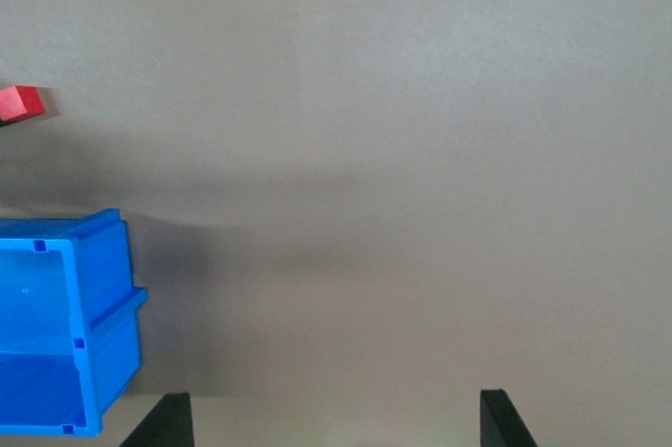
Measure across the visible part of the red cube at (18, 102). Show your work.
Physical size ≈ 4.0 cm
Endpoints: (14, 86), (22, 119)
Size in the image = sqrt((22 - 14)^2 + (119 - 86)^2) = 34 px
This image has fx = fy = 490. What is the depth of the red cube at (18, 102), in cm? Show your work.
Depth = focal length * physical size / size in the image = 490 * 4.0 / 34 = 57.6 cm
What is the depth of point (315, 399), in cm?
72.3
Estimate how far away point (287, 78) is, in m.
0.616
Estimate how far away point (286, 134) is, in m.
0.632
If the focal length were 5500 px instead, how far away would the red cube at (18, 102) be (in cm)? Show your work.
Depth = focal length * physical size / size in the image = 5500 * 4.0 / 34 = 647.1 cm
